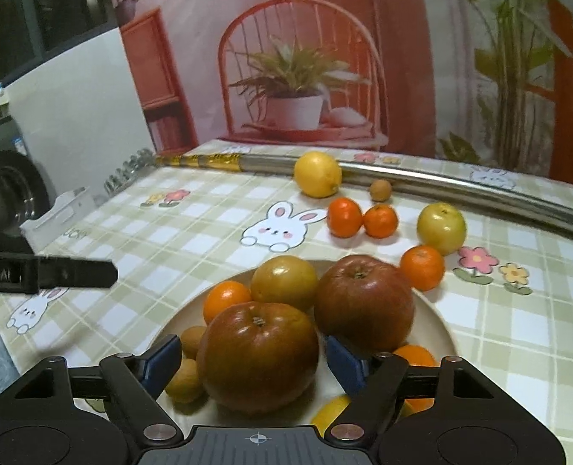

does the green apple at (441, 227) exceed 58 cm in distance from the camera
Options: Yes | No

No

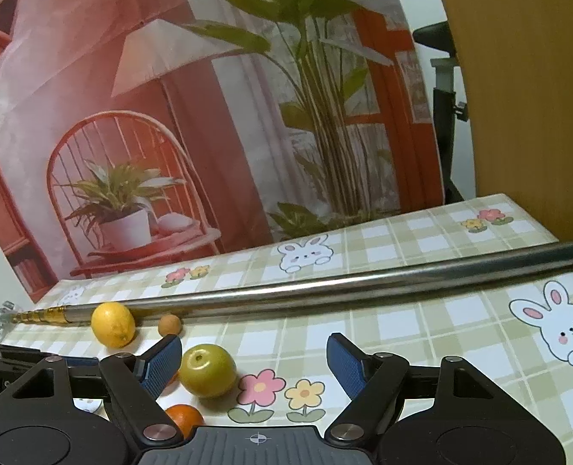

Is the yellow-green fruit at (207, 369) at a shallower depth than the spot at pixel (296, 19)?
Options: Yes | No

Yes

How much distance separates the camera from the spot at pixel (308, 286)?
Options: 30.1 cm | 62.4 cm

30.1 cm

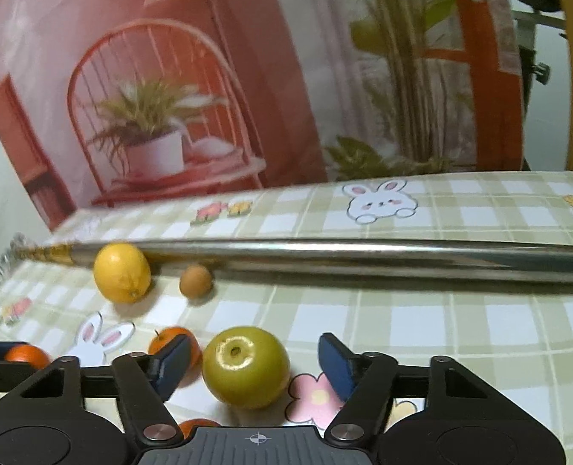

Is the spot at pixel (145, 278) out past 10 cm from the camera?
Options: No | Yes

Yes

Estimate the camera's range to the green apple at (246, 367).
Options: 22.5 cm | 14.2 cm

14.2 cm

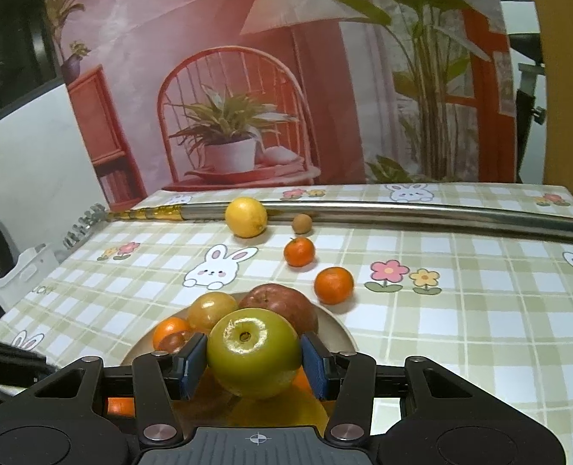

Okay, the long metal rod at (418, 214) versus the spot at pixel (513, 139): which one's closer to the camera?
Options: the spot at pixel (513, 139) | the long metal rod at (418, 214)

the long metal rod at (418, 214)

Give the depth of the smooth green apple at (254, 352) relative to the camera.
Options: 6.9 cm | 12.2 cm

12.2 cm

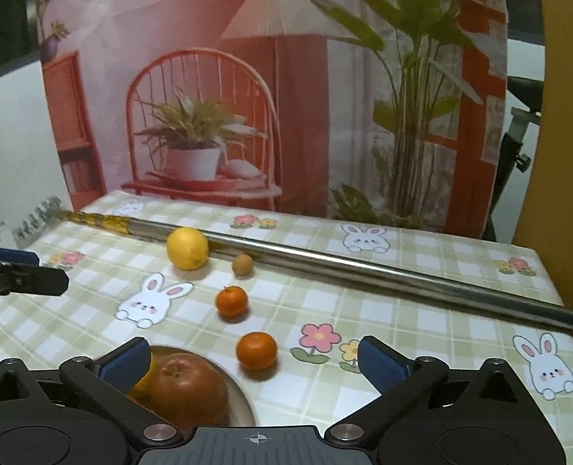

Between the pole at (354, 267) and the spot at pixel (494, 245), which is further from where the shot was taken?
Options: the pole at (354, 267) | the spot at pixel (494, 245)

the spot at pixel (494, 245)

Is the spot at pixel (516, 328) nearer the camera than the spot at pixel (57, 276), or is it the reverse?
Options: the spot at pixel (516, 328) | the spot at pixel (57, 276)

the spot at pixel (57, 276)

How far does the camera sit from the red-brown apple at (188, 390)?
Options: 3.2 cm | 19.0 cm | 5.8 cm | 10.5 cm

19.0 cm

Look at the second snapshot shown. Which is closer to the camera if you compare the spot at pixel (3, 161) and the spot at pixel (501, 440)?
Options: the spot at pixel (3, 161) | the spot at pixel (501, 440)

the spot at pixel (501, 440)

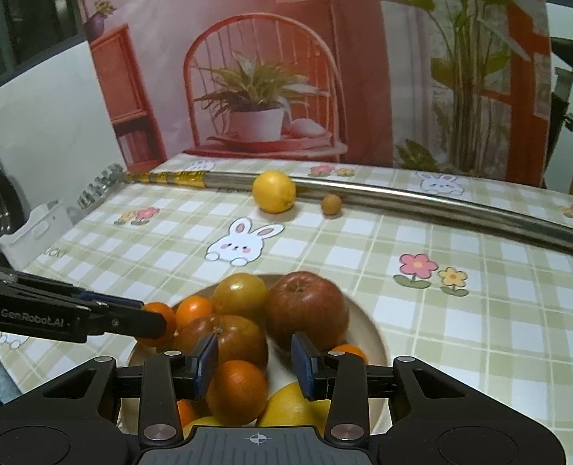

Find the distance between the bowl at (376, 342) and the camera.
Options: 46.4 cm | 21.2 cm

21.2 cm

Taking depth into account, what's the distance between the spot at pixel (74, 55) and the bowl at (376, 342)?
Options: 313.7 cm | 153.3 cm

153.3 cm

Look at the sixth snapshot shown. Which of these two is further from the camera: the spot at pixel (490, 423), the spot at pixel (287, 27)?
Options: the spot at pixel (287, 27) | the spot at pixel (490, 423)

the spot at pixel (287, 27)

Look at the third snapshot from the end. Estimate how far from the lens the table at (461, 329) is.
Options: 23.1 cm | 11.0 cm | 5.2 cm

23.1 cm

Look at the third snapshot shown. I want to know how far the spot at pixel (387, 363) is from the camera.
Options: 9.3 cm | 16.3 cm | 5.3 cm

9.3 cm

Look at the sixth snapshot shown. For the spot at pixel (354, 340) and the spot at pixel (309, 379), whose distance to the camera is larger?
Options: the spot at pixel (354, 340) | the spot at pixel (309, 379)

the spot at pixel (354, 340)

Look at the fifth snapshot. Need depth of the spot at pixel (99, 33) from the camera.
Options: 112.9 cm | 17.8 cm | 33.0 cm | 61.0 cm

61.0 cm

